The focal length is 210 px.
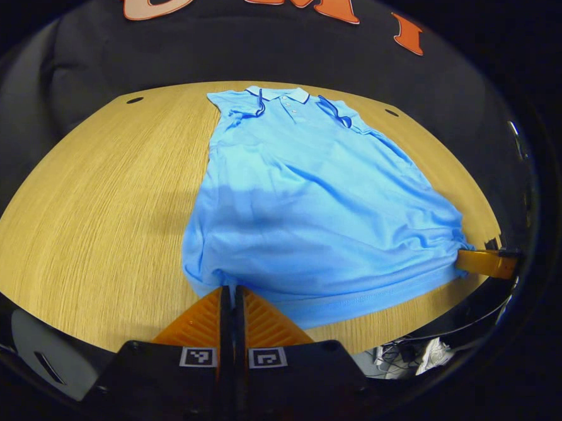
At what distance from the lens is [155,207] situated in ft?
0.602

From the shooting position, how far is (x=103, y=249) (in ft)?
0.455

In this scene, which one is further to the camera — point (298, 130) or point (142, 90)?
point (142, 90)

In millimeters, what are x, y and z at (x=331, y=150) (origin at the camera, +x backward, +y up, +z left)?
(-282, 99, -79)

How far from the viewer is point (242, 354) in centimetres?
6.6

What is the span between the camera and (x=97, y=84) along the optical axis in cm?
33.9

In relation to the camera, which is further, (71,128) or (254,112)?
(71,128)

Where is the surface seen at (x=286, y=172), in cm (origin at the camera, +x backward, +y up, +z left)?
(-23.3, 5.0, -0.8)

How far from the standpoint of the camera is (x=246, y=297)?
0.406 ft

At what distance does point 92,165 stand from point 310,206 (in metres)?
0.336

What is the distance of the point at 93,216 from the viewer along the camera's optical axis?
0.518ft

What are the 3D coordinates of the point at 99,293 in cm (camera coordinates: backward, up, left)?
(-11.1, -8.8, 15.6)

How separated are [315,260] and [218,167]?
15.9 centimetres

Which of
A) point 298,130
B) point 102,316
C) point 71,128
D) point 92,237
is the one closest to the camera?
point 102,316

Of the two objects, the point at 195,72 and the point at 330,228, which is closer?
the point at 330,228

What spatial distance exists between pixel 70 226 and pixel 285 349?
267 mm

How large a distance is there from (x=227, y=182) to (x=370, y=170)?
20.0 cm

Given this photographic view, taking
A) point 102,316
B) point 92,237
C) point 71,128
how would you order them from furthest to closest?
point 71,128 > point 92,237 > point 102,316

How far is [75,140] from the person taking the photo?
0.839 ft

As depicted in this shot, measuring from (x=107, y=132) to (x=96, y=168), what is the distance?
16.0 centimetres

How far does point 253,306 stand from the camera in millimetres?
114

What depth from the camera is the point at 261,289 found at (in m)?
0.148

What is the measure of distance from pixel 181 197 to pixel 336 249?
168 millimetres
